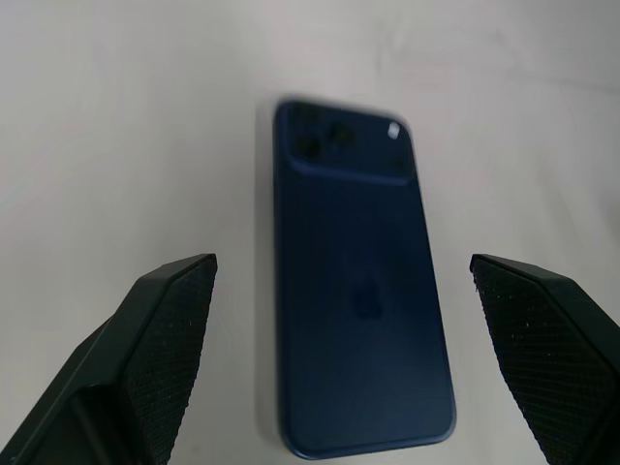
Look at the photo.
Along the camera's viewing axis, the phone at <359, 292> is 0.17 m out.
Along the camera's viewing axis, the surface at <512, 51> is 0.27 m out.
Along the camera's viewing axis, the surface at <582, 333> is 0.06 m out.
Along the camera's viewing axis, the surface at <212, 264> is 0.10 m out.
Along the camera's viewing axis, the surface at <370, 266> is 0.17 m out.
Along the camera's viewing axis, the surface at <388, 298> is 0.17 m out.
